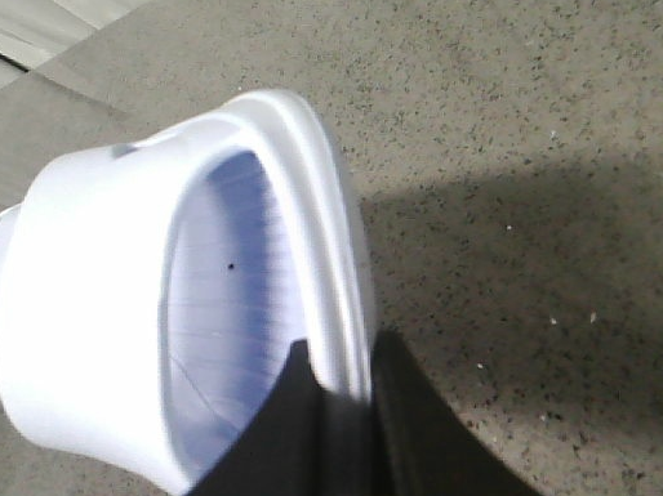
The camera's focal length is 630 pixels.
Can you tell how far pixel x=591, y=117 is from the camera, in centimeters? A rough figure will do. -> 27 cm.
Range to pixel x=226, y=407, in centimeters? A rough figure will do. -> 15 cm.
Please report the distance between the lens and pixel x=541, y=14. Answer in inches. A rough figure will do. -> 12 in.
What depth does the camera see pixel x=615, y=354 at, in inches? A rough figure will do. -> 9 in.
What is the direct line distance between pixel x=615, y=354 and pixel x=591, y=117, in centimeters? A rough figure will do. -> 11 cm.
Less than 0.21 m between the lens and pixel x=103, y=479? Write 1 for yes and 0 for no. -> 0
